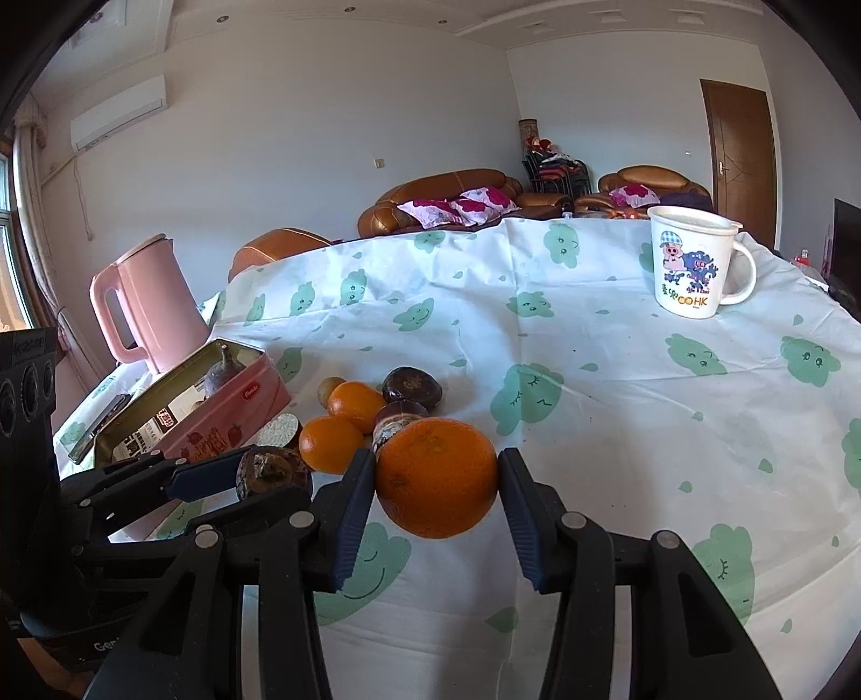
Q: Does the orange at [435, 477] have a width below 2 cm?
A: nope
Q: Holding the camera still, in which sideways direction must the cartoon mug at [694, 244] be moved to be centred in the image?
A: left
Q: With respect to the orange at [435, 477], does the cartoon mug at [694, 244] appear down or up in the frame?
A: up
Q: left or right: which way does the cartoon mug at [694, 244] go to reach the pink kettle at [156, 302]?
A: left
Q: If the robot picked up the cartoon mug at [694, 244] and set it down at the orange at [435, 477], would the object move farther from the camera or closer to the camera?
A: closer
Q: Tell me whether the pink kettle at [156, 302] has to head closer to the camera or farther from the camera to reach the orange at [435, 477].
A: closer
